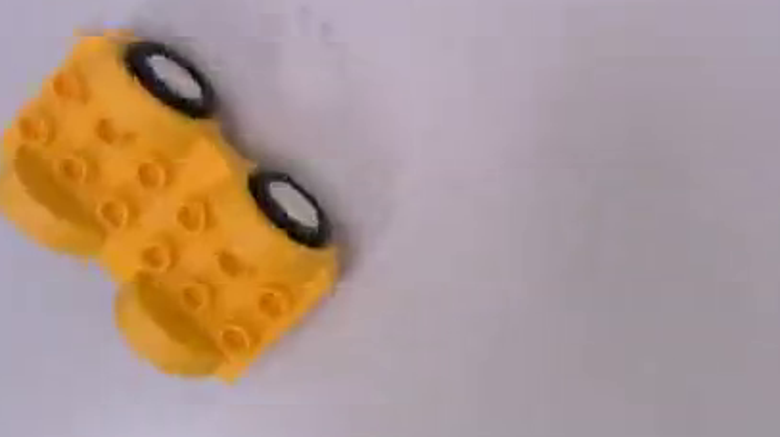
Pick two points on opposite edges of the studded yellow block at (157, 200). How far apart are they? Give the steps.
Actual span ≈ 9.0 cm
Edge pixels: (46, 87), (284, 329)
Span in the image = √((284 - 46)² + (329 - 87)²) = 339 px
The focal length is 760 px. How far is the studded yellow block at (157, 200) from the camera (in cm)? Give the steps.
Distance = focal length × actual span / span in the image = 760 × 9.0 / 339 = 20.2 cm
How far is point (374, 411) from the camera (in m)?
0.236
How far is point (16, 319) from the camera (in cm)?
24.4
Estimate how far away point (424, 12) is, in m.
0.206
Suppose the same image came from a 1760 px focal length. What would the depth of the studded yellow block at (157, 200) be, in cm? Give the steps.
Distance = focal length × actual span / span in the image = 1760 × 9.0 / 339 = 46.7 cm
